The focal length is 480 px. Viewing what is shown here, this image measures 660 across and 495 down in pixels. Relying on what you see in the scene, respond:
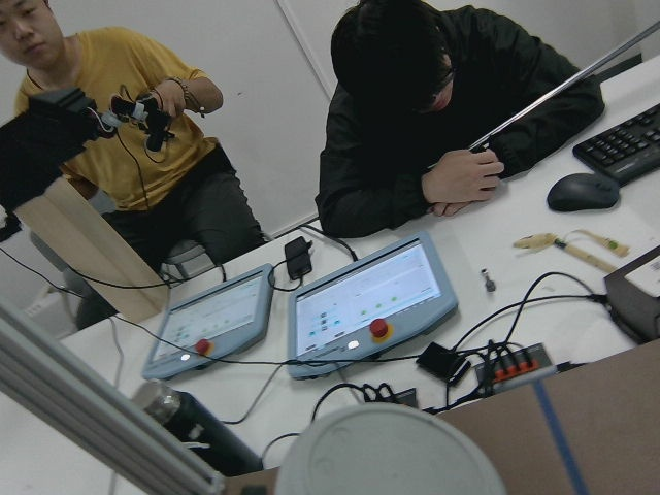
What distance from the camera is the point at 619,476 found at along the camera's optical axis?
1.269 feet

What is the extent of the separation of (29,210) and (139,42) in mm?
552

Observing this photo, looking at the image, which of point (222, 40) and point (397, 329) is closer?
point (397, 329)

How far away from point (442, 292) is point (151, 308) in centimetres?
78.5

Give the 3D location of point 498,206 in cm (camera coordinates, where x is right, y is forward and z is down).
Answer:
(30.7, 87.6, -7.2)

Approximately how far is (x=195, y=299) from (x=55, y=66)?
699mm

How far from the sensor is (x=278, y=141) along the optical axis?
2.331m

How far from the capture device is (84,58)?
1.246 metres

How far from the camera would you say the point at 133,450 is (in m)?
0.483

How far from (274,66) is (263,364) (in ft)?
5.353

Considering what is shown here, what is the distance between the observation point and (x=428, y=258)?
2.667 feet

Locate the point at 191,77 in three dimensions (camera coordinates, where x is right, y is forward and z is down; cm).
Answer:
(-39.7, 135.2, -47.7)

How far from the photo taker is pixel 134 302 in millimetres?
1188

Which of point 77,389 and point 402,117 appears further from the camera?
point 402,117

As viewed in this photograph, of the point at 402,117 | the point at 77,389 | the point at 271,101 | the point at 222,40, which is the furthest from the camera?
the point at 271,101

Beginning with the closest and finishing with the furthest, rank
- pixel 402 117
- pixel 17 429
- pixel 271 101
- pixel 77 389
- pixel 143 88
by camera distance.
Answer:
1. pixel 77 389
2. pixel 402 117
3. pixel 17 429
4. pixel 143 88
5. pixel 271 101

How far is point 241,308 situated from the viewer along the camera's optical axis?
3.241ft

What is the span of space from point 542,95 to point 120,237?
1.006 metres

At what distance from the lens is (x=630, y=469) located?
38.6 centimetres

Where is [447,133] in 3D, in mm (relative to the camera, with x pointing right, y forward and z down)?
(256, 1056, -249)

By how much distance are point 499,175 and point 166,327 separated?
0.788m

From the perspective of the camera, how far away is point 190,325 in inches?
41.01

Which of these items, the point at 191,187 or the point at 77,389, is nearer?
the point at 77,389
